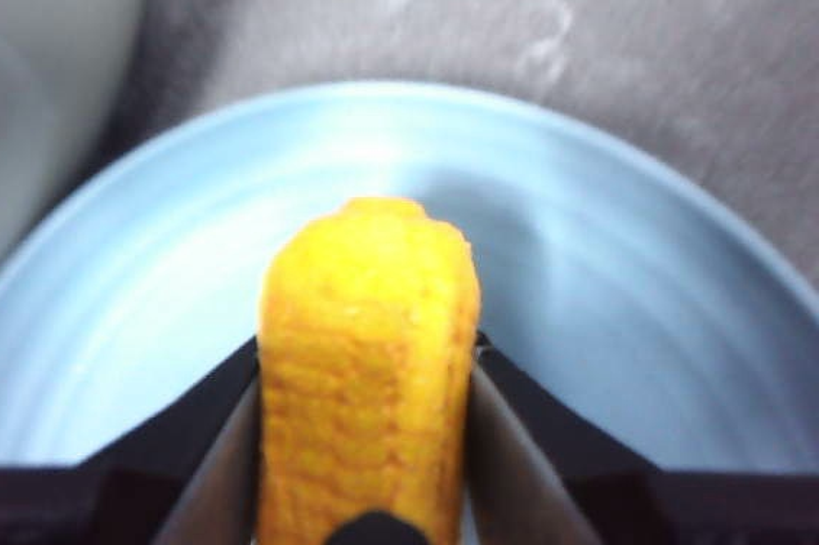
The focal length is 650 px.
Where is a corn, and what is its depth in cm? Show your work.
Pixel: (373, 293)
Edges: (367, 510), (369, 198)
Size in pixels = √((369 − 367)² + (510 − 198)²) = 312 px
True size ≈ 5.2 cm
Distance = focal length × true size / size in pixels = 650 × 5.2 / 312 = 10.8 cm
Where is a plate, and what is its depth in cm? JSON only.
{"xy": [642, 303], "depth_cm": 12.9}
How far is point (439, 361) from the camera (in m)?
0.101
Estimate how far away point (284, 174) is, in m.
0.155
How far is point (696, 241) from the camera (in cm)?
12.0
